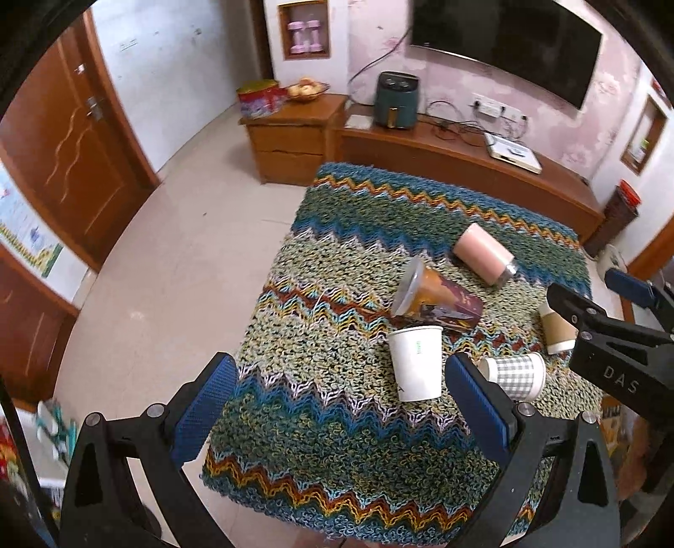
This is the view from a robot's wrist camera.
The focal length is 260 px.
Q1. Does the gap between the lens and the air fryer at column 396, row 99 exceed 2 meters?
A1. no

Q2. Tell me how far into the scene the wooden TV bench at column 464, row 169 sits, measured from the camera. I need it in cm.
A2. 113 centimeters, roughly.

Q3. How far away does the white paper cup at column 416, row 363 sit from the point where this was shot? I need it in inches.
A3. I'd say 11 inches.

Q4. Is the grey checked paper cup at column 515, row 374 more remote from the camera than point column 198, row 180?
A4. no

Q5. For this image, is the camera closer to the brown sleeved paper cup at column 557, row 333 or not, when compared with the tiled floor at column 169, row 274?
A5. yes

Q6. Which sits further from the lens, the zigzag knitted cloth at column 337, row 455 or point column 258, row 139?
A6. My answer is point column 258, row 139.

